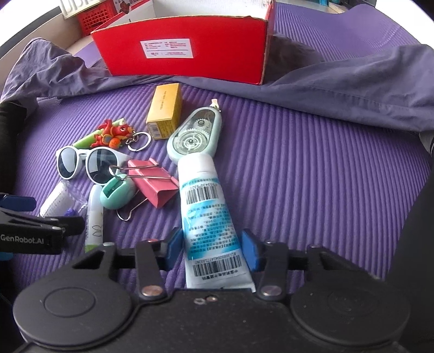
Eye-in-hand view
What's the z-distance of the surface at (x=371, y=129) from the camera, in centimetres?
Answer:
21.6
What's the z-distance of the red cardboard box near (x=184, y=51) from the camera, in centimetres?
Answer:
23.7
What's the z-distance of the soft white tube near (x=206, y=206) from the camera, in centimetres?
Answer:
13.6
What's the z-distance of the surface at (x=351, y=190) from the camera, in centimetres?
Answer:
18.0
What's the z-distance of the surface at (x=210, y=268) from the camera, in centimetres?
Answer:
11.3
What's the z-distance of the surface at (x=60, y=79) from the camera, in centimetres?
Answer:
27.1
